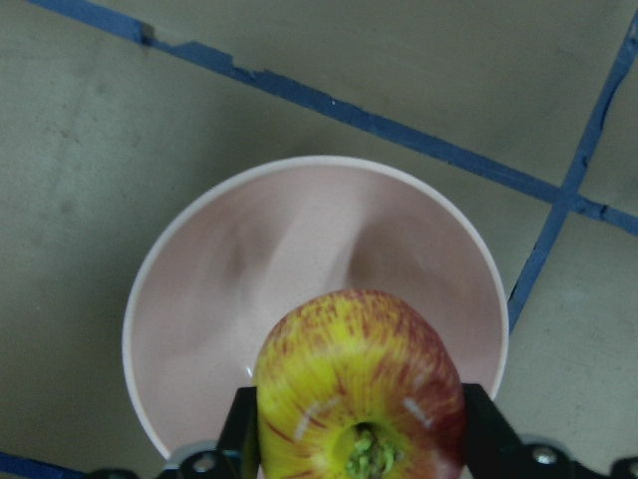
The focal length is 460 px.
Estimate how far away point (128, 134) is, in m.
0.225
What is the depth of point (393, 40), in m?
0.227
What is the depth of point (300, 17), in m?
0.222
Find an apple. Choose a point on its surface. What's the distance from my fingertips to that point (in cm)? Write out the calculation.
Where the fingertips would meet: pixel (357, 406), depth ≈ 16.0 cm
Apple: pixel (360, 389), depth ≈ 12.4 cm
Forward = object depth - fingertip depth = 12.4 - 16.0 = -3.6 cm
Right of the fingertips ≈ -0.2 cm
Down from the fingertips ≈ -1.8 cm
Straight-line distance = √(forward² + right² + down²) = √((-3.6)² + (-0.2)² + (-1.8)²) = 4.0 cm
